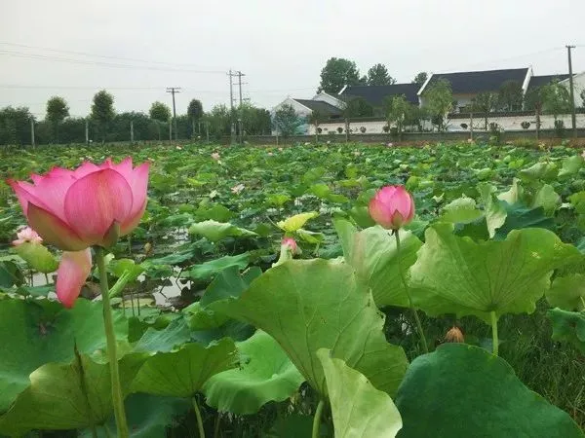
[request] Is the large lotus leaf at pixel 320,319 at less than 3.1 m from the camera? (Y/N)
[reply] Y
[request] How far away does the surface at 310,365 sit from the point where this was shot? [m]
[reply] 2.468 m
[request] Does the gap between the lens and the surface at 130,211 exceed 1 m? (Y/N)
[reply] Y
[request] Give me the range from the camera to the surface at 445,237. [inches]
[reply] 117.9 in
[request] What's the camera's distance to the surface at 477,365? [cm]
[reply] 236.1 cm
